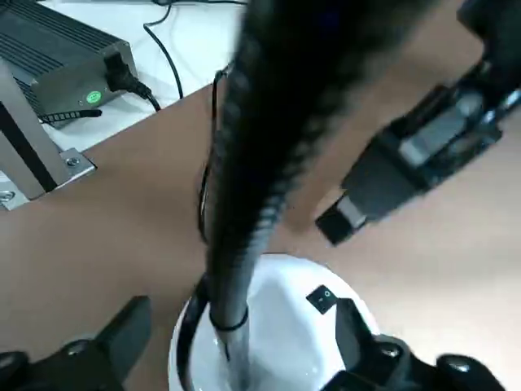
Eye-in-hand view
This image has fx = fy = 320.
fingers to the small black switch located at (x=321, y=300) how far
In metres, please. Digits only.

0.084

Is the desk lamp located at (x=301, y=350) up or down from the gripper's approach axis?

down

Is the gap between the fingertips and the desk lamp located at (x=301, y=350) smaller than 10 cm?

yes

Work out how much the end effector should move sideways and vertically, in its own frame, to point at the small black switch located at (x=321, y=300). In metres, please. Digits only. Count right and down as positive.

0.049, 0.027

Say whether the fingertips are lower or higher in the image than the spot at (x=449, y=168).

lower

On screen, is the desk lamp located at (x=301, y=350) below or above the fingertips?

below

